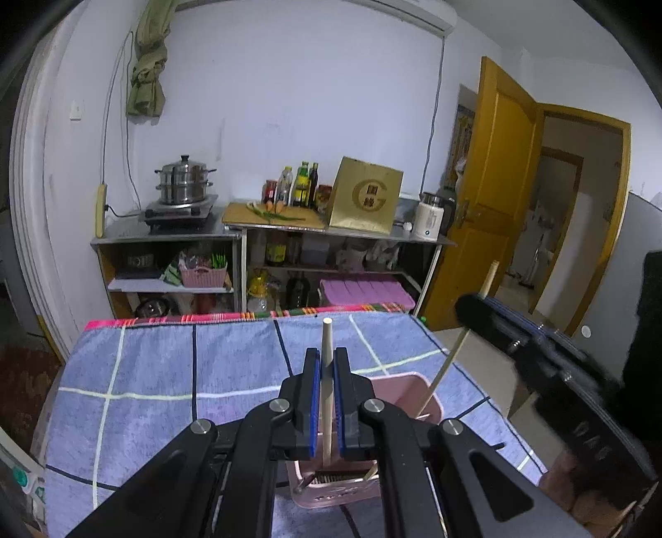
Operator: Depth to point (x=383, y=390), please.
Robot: ~26.0 cm
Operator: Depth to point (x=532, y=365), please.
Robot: ~7.6 cm
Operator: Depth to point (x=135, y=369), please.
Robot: ~32.2 cm
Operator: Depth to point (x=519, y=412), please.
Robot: ~101.8 cm
